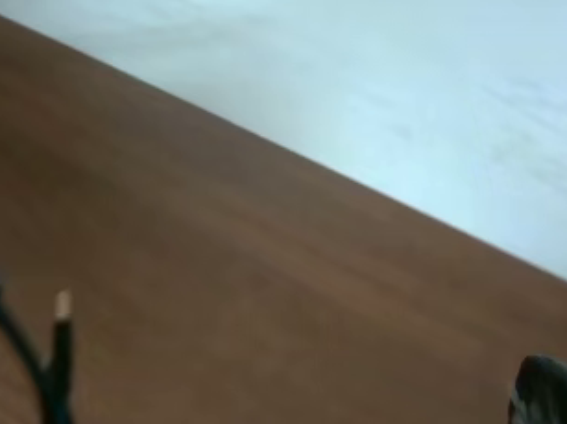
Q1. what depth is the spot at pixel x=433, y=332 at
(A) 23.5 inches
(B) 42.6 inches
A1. A

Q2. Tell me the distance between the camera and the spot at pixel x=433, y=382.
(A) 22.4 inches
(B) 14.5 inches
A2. A

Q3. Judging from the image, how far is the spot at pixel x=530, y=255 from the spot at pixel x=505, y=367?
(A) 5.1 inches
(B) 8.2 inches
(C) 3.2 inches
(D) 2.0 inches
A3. A

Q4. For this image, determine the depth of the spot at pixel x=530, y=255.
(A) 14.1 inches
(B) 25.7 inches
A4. B

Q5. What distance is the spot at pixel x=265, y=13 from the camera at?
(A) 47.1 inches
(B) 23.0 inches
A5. B

